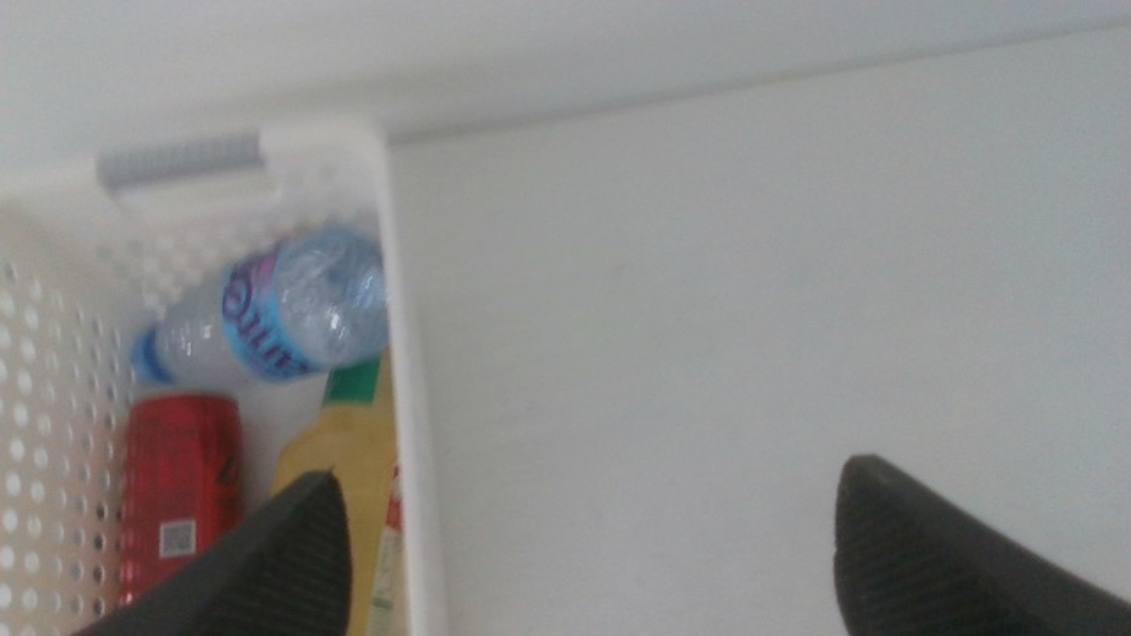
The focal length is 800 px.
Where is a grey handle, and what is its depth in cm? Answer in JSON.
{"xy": [181, 163], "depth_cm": 36.1}
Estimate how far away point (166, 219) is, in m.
0.391
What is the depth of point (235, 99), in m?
0.477
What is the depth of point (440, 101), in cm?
52.0
